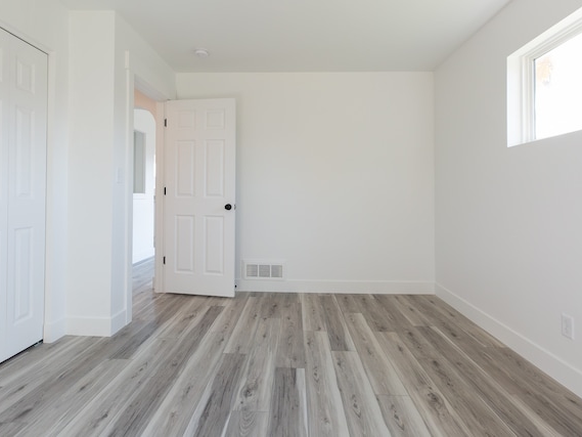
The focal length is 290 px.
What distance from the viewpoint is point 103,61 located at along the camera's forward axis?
7.46 feet

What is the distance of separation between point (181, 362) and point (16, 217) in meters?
1.43

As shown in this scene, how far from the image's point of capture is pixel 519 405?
54.7 inches

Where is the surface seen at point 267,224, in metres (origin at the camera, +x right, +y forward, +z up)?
(-0.26, 3.34, -0.07)

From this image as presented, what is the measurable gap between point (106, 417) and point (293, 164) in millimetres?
2623

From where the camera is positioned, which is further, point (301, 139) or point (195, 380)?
point (301, 139)

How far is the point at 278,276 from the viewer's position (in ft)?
10.9

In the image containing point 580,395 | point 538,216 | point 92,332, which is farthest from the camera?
point 92,332

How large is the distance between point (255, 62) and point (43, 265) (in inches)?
102

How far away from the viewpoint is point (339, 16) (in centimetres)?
226

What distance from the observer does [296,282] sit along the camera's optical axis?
3304 mm

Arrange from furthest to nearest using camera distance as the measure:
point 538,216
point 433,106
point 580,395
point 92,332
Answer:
point 433,106, point 92,332, point 538,216, point 580,395

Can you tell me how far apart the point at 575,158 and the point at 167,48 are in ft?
10.9

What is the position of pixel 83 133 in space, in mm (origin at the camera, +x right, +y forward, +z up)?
(-1586, 2289, 652)

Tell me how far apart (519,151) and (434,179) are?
4.07 ft

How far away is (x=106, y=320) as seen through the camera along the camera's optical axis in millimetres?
2262

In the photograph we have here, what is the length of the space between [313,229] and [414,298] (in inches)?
52.5

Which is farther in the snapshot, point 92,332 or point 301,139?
point 301,139

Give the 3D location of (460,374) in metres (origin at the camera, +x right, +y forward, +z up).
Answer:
(1.02, 1.67, -0.93)

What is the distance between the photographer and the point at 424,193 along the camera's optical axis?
3.20m

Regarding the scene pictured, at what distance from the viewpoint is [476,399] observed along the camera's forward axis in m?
1.44

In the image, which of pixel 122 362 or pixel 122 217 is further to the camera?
pixel 122 217

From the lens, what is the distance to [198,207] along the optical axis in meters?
3.18
